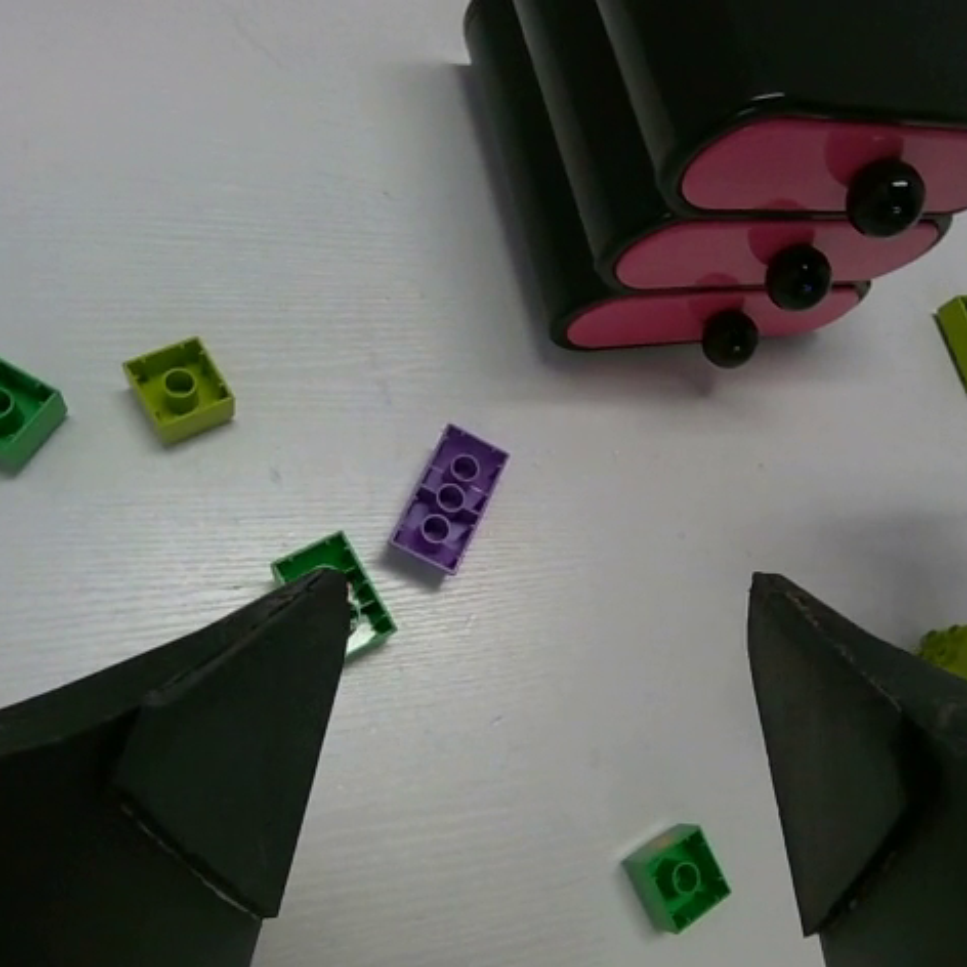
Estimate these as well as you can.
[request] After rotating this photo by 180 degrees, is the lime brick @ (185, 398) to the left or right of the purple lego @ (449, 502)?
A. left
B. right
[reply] B
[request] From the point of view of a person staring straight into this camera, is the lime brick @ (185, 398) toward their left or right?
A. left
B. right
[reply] B
